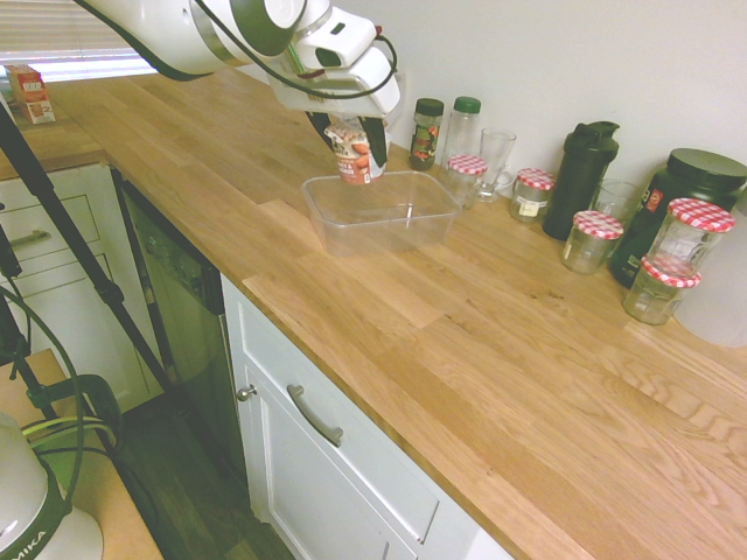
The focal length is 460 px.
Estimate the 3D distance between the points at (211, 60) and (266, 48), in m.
0.063
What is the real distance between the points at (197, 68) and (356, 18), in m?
0.192
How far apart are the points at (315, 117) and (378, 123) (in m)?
0.103
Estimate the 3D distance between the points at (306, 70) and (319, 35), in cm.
4.4
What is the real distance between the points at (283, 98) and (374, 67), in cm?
18.5
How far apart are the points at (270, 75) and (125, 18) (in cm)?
23.4
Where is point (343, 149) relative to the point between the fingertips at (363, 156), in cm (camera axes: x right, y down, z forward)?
-3.2, -1.5, 1.4
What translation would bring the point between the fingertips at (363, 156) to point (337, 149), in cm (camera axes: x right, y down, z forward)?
-4.0, -1.2, 0.4
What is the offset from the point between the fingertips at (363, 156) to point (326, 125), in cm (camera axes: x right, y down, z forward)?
-5.5, -3.9, -3.0
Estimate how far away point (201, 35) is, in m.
0.443
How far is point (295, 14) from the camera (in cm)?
44.5
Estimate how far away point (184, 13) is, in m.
0.436
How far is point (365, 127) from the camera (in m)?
0.631
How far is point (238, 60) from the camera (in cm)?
46.5
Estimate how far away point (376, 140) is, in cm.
64.5
